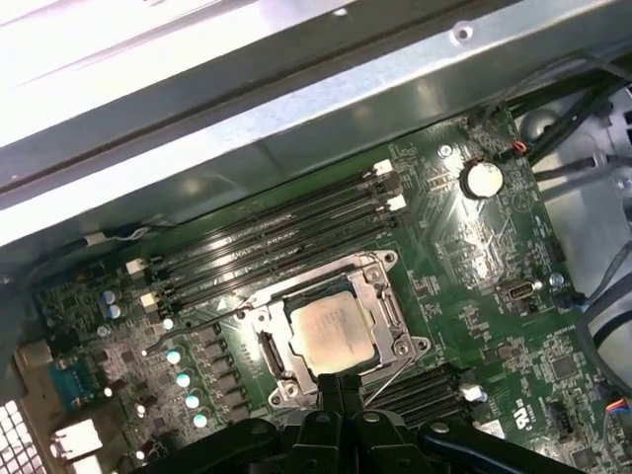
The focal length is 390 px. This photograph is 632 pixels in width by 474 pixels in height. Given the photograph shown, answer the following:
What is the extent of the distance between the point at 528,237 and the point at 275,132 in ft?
0.66

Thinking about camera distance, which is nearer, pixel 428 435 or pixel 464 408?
pixel 428 435

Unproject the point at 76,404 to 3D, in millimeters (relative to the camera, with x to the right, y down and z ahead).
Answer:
(-141, 97, 231)

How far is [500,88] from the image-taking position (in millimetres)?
193

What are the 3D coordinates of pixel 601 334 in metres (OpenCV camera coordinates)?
(0.175, 0.056, 0.235)

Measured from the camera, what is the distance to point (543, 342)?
0.760 ft

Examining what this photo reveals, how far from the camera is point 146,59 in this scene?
0.25 m

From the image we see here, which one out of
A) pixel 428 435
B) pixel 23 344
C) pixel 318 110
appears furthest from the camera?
pixel 23 344

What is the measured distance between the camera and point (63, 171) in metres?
0.08

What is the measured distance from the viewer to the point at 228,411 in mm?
236

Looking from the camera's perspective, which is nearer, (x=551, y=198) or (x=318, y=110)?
(x=318, y=110)

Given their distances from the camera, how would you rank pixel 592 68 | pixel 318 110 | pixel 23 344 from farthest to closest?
pixel 592 68 → pixel 23 344 → pixel 318 110

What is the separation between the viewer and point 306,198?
8.94 inches

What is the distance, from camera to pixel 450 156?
0.23m

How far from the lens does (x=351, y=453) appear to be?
11.0 centimetres

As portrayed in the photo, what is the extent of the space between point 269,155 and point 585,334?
0.20m

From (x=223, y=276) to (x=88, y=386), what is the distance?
0.11 m

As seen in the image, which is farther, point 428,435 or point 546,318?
point 546,318

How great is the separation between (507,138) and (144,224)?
20.9 centimetres

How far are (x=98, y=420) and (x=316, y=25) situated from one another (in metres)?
0.23

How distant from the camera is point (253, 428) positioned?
10.9 centimetres

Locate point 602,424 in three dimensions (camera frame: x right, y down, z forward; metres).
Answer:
(0.174, 0.110, 0.234)

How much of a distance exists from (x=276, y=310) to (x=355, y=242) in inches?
2.35
